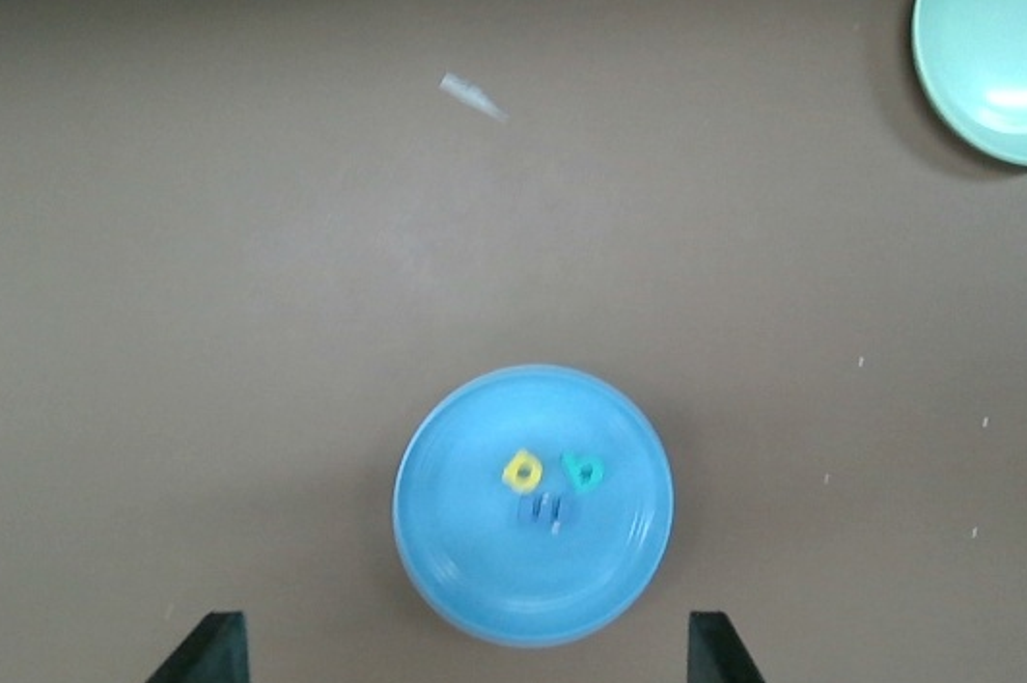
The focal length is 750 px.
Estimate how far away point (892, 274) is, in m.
0.57
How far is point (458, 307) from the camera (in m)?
0.54
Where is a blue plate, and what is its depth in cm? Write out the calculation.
Position in the image: (535, 545)
Edge pixels: (394, 505), (672, 505)
Apparent size = 672 − 394 = 278 px
Physical size ≈ 19.8 cm
Depth = focal length × physical size / apparent size = 750 × 19.8 / 278 = 53.4 cm
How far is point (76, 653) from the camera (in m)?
0.53
